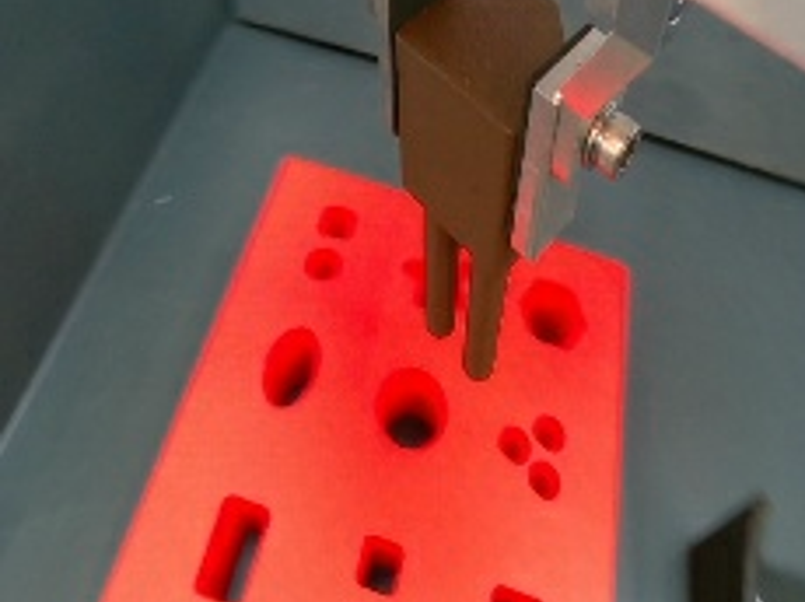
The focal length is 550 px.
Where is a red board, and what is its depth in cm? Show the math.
Pixel: (334, 516)
Opposite edges: (181, 406), (613, 548)
Apparent size = √((613 - 181)² + (548 - 406)²) = 455 px
True size ≈ 22.8 cm
Distance = focal length · true size / apparent size = 550 · 22.8 / 455 = 27.6 cm
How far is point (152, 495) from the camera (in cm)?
26.6
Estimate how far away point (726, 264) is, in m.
0.414
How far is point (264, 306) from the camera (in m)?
0.315
